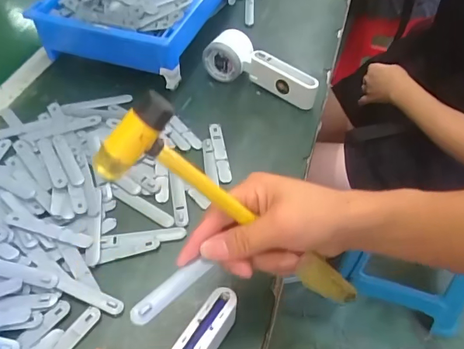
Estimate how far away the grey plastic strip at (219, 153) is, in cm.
52.4
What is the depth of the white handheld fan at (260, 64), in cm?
59.4
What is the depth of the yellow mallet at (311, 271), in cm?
33.4
